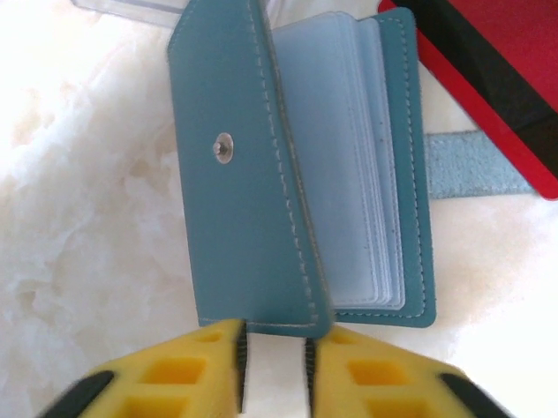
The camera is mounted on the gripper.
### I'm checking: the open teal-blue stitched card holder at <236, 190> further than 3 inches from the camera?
yes

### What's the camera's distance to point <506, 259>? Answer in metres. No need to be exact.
approx. 0.11 metres

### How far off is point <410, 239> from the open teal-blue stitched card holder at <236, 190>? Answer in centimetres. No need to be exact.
approx. 5 centimetres

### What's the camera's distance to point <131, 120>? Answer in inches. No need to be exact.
approx. 6 inches

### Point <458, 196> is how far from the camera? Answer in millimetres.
approx. 115 millimetres

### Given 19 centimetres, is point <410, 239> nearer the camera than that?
yes

